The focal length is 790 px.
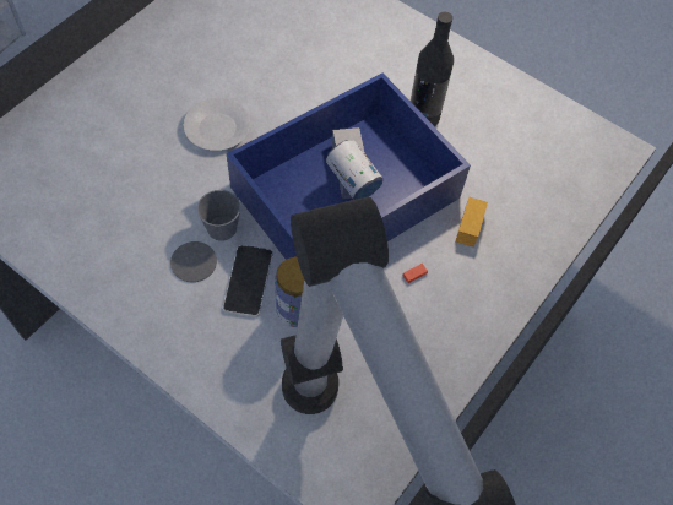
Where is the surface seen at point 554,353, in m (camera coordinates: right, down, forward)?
(0.674, 0.313, 2.432)

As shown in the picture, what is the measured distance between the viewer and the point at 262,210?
1580 mm

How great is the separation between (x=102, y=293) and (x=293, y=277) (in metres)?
0.412

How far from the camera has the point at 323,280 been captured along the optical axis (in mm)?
848

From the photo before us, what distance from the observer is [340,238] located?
0.829 metres

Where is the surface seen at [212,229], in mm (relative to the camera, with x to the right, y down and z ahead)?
(-250, -46, 1585)

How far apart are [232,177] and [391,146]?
37.4cm

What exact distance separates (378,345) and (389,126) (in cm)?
102.8

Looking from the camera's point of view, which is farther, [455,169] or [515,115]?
[515,115]

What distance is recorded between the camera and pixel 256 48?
1.911 meters

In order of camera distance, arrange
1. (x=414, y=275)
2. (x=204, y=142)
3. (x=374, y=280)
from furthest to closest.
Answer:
1. (x=204, y=142)
2. (x=414, y=275)
3. (x=374, y=280)

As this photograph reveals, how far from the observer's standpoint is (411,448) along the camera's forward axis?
0.885m

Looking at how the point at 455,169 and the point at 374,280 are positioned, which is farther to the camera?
the point at 455,169

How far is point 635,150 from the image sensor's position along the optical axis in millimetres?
1805

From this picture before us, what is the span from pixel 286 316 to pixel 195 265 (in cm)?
23.3

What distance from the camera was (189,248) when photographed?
1621mm

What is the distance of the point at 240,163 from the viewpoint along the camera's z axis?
1.641 m
